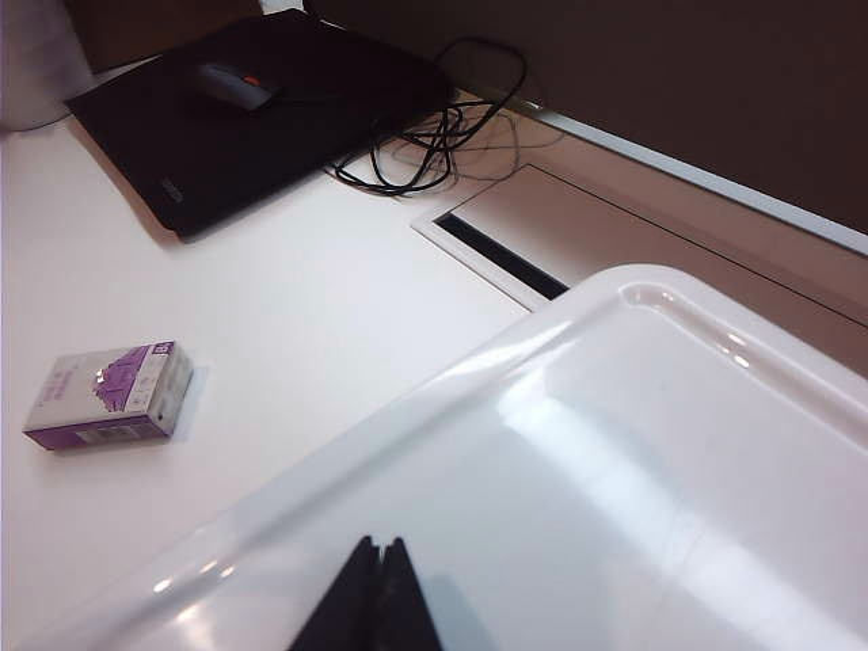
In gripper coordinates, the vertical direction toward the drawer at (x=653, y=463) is down.
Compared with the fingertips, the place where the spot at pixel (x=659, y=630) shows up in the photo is lower.
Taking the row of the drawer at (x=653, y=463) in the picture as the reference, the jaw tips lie below it.
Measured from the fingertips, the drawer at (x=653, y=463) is 179 mm away.
